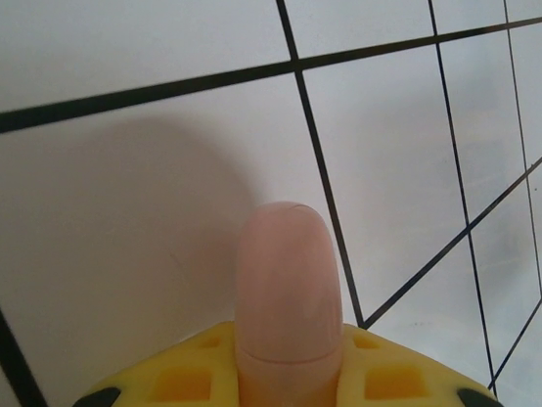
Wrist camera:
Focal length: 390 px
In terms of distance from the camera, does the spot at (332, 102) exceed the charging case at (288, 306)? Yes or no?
Yes
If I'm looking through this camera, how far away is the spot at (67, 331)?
8.4 centimetres
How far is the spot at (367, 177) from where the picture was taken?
15.1 centimetres
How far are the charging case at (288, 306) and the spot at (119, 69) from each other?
6.7 centimetres
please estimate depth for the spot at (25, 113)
7.9 centimetres
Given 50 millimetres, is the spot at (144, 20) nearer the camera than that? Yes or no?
No
